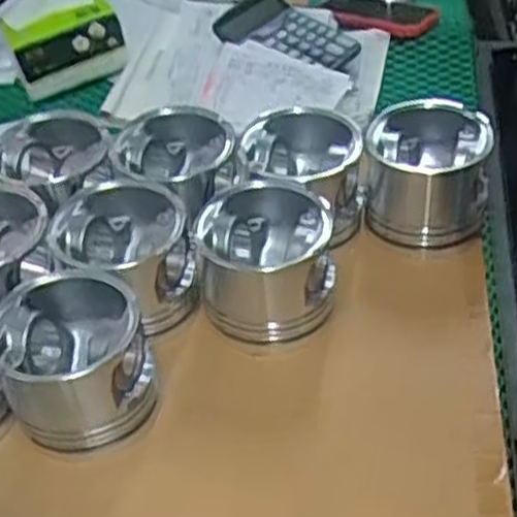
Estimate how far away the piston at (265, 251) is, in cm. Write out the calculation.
Endpoints: (265, 181), (265, 343)
Actual size ≈ 14.2 cm
Apparent size = 343 - 181 = 162 px
Focal length ≈ 810 px
Distance from the camera = focal length · actual size / apparent size = 810 · 14.2 / 162 = 71.0 cm
